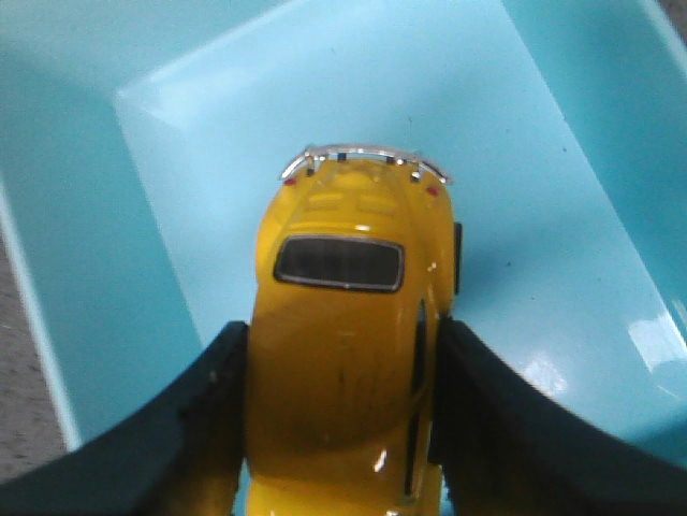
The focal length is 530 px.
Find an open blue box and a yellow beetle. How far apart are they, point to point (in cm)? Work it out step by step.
Open blue box: pixel (557, 215), depth ≈ 25.9 cm
Yellow beetle: pixel (344, 355), depth ≈ 9.4 cm
Offset in the image plane ≈ 10.8 cm
Depth offset = 25.9 − 9.4 = 16.5 cm
Distance = √(offset in the image plane² + depth offset²) = √(10.8² + 16.5²) = 19.7 cm
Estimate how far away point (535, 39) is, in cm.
26.3
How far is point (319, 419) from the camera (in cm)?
9.4
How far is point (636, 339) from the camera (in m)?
0.248
